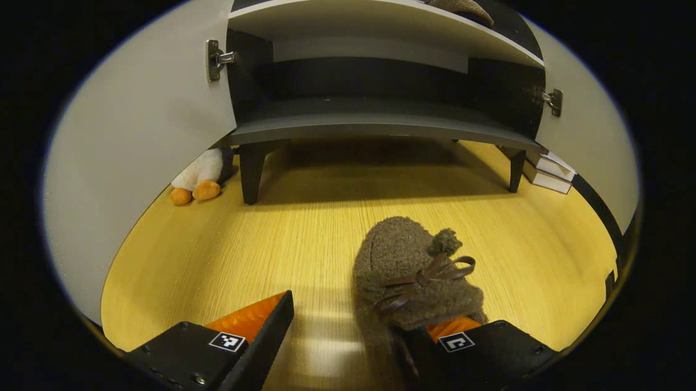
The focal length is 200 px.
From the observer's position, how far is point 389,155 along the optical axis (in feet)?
1.232

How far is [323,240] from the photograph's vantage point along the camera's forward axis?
0.711 ft

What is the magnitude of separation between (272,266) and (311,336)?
0.091 meters

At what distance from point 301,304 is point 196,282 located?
0.125 m

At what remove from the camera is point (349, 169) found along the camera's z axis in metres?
0.338

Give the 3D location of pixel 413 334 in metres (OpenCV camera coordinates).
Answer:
(0.036, 0.085, 0.080)

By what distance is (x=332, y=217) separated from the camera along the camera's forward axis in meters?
0.248

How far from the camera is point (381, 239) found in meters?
0.157

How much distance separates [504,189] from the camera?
294 millimetres

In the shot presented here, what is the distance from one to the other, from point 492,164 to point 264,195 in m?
0.470

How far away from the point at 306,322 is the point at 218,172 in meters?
0.283

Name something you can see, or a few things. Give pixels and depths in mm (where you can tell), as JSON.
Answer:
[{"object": "shoe cabinet", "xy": [382, 127], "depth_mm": 204}, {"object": "plush toy", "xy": [197, 179], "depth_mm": 251}, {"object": "brown fuzzy slipper", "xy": [411, 282]}, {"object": "wood table", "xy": [206, 255], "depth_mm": 184}]

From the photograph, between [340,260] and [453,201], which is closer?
[340,260]

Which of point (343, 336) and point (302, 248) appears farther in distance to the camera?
point (302, 248)

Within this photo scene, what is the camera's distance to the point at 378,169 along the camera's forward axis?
33.9cm

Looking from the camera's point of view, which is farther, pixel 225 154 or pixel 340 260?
pixel 225 154

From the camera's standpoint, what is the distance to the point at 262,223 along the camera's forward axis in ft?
0.771

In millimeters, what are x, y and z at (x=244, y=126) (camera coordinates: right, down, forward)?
(-120, -93, 199)
